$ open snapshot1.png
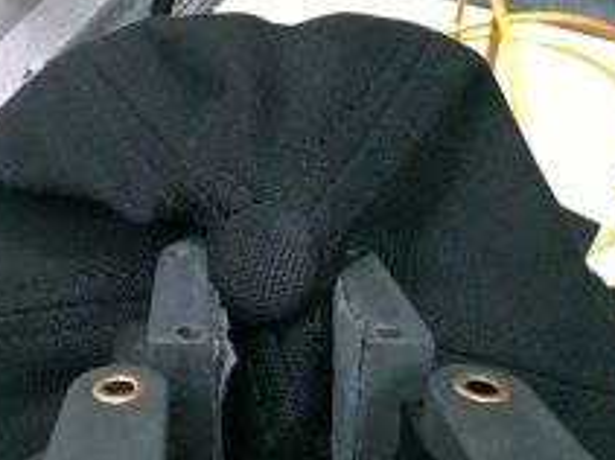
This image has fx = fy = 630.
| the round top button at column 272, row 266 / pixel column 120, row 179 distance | 3.3 centimeters |
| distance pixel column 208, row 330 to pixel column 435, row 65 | 8.0 centimeters |
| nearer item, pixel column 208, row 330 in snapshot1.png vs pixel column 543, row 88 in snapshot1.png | pixel column 208, row 330 in snapshot1.png |
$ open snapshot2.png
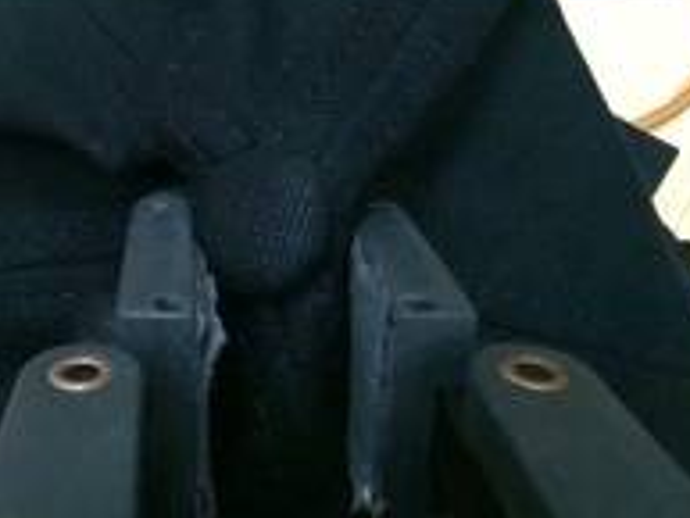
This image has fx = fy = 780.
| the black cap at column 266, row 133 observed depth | 10.3 centimeters |
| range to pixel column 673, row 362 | 11.9 centimeters |
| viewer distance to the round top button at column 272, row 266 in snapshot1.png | 9.5 centimeters |
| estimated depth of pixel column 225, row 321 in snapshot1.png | 9.3 centimeters |
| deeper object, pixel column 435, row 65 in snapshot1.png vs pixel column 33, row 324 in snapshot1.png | pixel column 435, row 65 in snapshot1.png |
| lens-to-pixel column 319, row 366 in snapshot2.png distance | 9.6 centimeters |
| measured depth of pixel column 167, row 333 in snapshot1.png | 7.8 centimeters |
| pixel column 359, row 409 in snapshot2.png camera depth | 9.3 centimeters |
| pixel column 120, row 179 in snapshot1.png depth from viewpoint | 10.7 centimeters |
